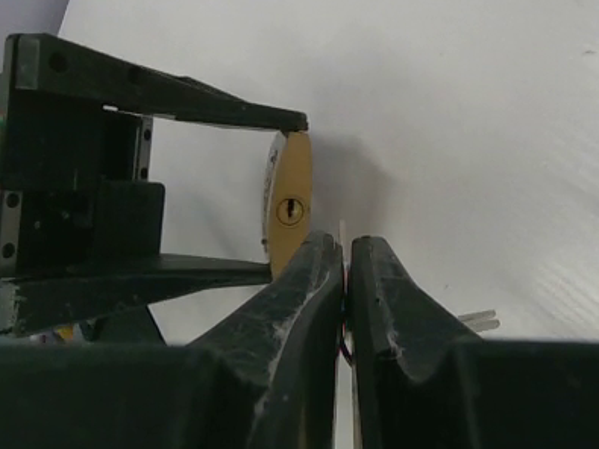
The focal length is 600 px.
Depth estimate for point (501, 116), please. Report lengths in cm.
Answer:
24.2cm
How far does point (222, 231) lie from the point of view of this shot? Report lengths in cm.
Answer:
39.9cm
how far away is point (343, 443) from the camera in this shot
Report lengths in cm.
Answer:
29.9cm
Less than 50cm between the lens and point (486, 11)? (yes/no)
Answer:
Yes
